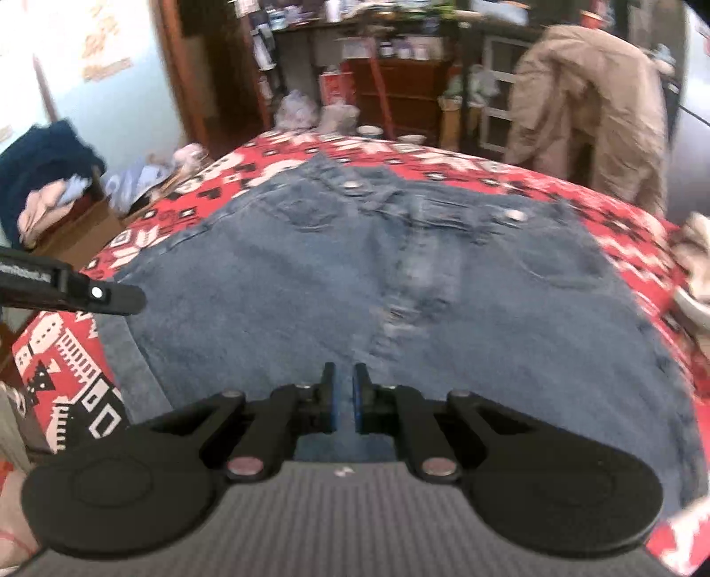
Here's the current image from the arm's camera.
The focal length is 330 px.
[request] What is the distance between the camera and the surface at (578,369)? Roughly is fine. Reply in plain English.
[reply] The camera sees the surface at (578,369) at a depth of 17 cm.
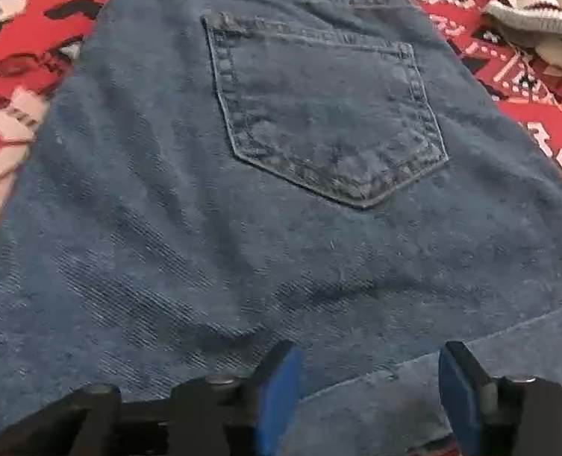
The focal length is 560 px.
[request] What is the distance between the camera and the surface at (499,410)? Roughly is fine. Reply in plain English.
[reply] The camera sees the surface at (499,410) at a depth of 9 cm.
